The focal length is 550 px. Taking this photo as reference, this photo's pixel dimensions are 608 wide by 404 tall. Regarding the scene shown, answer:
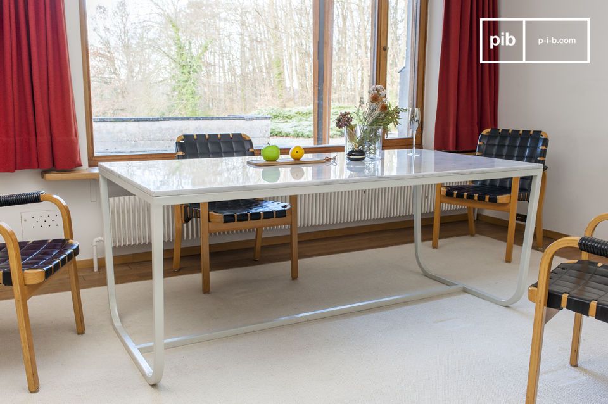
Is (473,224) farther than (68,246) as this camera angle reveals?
Yes

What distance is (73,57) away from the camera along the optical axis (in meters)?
3.27

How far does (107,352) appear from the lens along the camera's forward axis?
2.30 m

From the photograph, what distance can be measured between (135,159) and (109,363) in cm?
170

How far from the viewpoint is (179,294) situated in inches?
118

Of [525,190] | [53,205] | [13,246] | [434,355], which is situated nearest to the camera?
[13,246]

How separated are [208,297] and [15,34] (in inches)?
69.0

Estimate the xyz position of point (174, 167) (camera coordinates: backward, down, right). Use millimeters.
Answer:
(-2441, -152, -571)

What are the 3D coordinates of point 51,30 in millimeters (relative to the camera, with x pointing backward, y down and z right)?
(-3064, -947, -1396)

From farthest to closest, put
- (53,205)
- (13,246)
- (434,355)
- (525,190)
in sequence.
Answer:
(525,190) → (53,205) → (434,355) → (13,246)

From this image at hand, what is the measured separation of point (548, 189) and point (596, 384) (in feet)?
8.33

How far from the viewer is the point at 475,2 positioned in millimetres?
4438

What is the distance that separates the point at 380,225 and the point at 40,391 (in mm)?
3054

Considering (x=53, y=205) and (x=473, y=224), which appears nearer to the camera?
(x=53, y=205)

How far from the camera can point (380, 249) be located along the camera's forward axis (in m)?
3.98

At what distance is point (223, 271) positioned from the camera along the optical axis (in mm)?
3404

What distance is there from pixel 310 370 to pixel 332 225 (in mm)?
2250

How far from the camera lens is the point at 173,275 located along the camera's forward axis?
3330 millimetres

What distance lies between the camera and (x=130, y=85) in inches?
142

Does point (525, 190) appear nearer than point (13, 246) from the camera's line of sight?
No

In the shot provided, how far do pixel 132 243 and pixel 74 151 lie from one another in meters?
0.69

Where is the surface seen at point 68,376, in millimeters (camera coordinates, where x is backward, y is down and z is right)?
(-2100, 661, -891)

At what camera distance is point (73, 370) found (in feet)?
7.03
